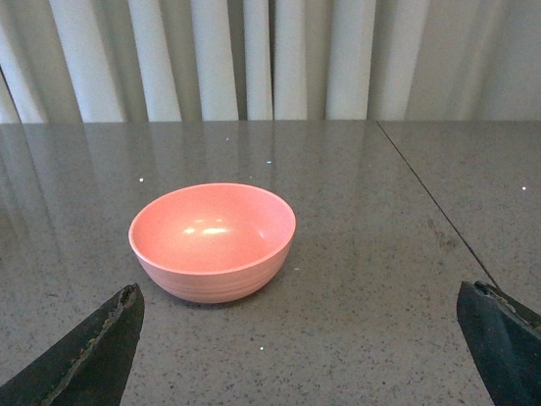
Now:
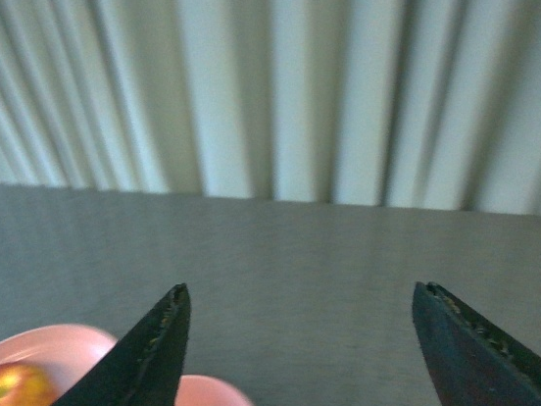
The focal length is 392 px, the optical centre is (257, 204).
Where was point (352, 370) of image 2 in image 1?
hidden
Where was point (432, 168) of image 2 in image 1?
[273, 77]
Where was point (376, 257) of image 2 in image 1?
[221, 143]
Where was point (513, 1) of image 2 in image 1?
out of view
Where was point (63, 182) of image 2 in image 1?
out of view
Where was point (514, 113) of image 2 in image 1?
[330, 25]
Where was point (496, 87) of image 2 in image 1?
[311, 0]
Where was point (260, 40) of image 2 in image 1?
out of view
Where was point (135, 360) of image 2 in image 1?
on the gripper
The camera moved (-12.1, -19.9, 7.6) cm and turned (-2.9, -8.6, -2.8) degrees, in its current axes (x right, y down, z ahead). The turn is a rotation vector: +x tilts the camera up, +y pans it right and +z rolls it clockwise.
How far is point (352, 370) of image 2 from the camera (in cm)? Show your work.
Same point in image 1: hidden, so can't triangulate
Depth ~ 39.3 cm
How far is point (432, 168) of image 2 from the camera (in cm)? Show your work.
Same point in image 1: (273, 77)
Lens distortion: small
Corrected for the turn = (273, 77) rotated by (2.9, 8.6, 2.8) degrees = (341, 54)
Disparity in y = 54 - 168 = -114 px
Pixels from centre = 54 - 204 = -150 px
Depth = (focal length * move down - pixels from centre * move ahead) / disparity = (392 * (-19.9) - (-150) * 7.6) / (-114) = (-7800.8 - (-1140)) / (-114) = -6660.8 / (-114) = 58.4 cm
